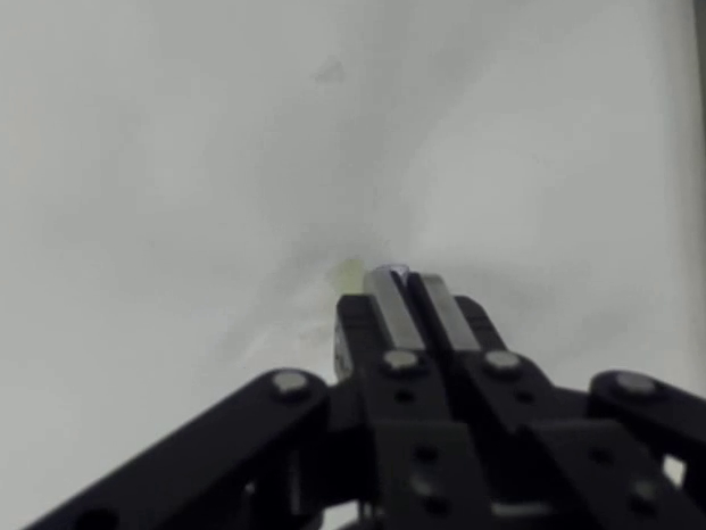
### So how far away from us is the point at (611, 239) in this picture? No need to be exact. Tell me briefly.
The distance between the lens and the point at (611, 239) is 0.18 m.

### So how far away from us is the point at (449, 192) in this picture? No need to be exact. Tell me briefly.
The distance between the lens and the point at (449, 192) is 0.17 m.

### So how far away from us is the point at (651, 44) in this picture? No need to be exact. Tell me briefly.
The distance between the lens and the point at (651, 44) is 0.16 m.

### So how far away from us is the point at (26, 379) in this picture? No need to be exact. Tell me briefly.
The distance between the lens and the point at (26, 379) is 0.19 m.

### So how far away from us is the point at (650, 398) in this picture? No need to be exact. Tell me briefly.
The distance between the lens and the point at (650, 398) is 0.12 m.

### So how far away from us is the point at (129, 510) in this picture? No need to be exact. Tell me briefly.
The distance between the lens and the point at (129, 510) is 0.09 m.

